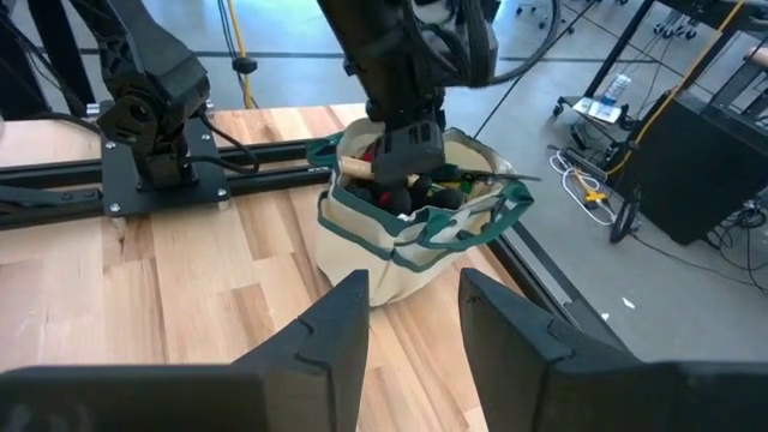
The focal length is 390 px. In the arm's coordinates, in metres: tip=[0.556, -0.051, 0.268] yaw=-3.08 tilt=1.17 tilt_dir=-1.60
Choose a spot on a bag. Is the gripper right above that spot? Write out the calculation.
Bag: at (413, 234)
Going straight down, the gripper lands: below the image
Gap right in the image ~ 0.044 m
Gap up in the image ~ 0.157 m
Image right, in the arm's axes = (cos(yaw), sin(yaw)) = (cos(-3.08), sin(-3.08)) = (-0.998, -0.062)
Image up, in the arm's axes = (-sin(yaw), cos(yaw)) = (0.062, -0.998)
Move = gap right * image right + gap up * image up = 0.044 * (-0.998, -0.062) + 0.157 * (0.062, -0.998) = (-0.034, -0.159) m
Target = tip + move = (0.556, -0.051) + (-0.034, -0.159) = (0.522, -0.210) m
Distance to move = sqrt((-0.034)**2 + (-0.159)**2) = 0.163 m
Lined up (within 0.02 m)? 0.163 >= 0.02, so no
